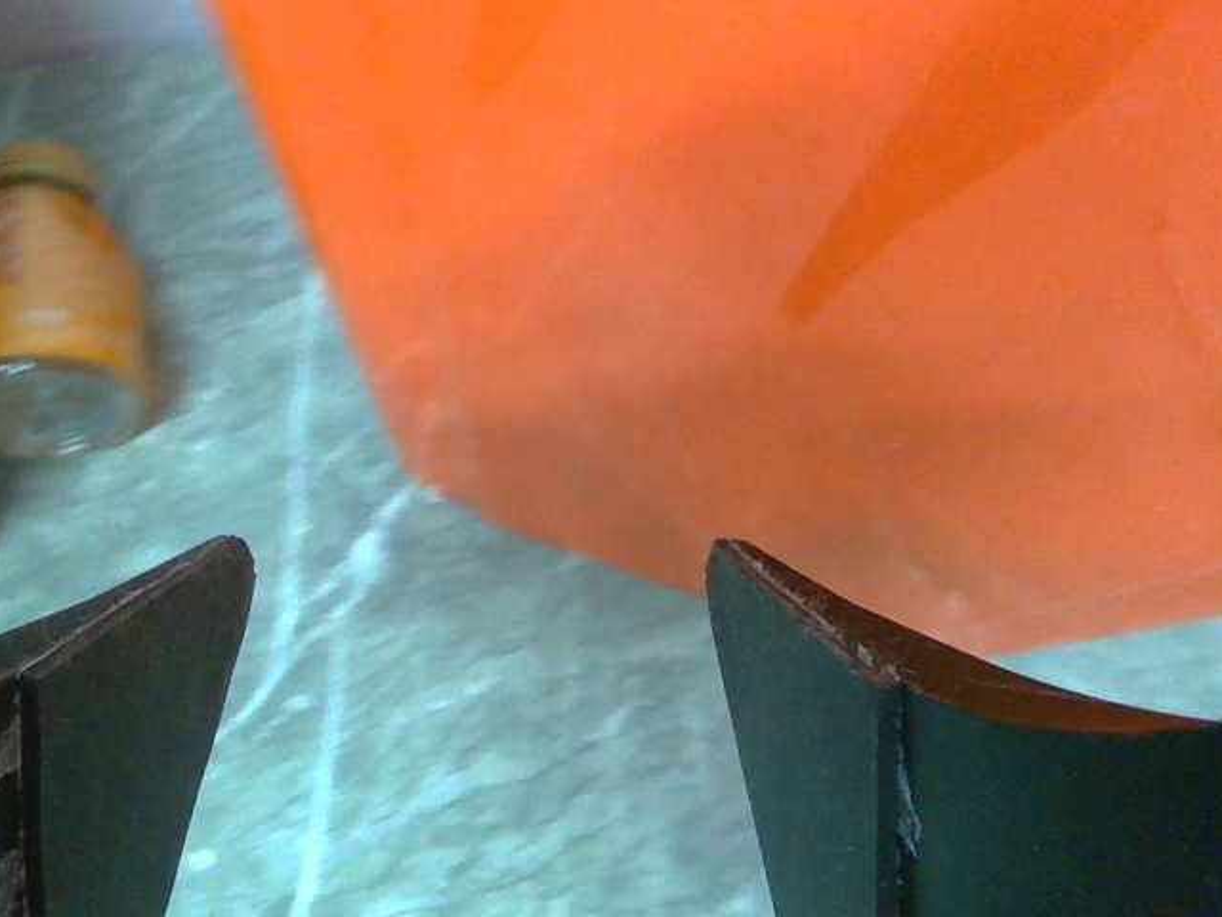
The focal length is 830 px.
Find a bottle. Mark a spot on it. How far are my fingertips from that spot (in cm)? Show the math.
Where the fingertips would meet: at (479, 559), depth ≈ 14.9 cm
Bottle: at (39, 367), depth ≈ 26.2 cm
Ahead = object depth - fingertip depth = 26.2 - 14.9 = 11.3 cm
Right of the fingertips ≈ -14.5 cm
Down from the fingertips ≈ -4.6 cm
Total distance = √(ahead² + right² + down²) = √(11.3² + (-14.5)² + (-4.6)²) = 18.9 cm
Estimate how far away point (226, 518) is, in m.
0.30
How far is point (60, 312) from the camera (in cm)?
26.9
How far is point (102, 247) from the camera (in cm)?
30.1
